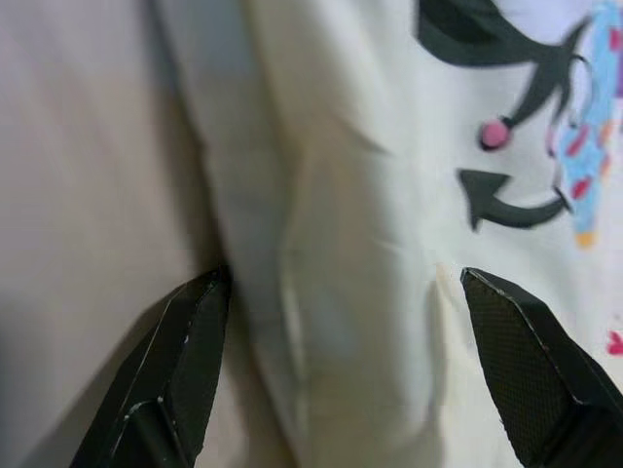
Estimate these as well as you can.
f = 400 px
* **the surface at (x=559, y=279) depth value:** 16.2 cm
* **distance from camera to the surface at (x=315, y=232):** 8.6 cm
* **true distance the surface at (x=171, y=172) to the surface at (x=63, y=171):** 2.2 cm
* **distance camera to the surface at (x=106, y=96):** 7.9 cm
* **camera range to the surface at (x=25, y=395):** 7.8 cm
* **depth to the surface at (x=171, y=172):** 9.1 cm
* **the surface at (x=85, y=227) distance to camera:** 8.1 cm
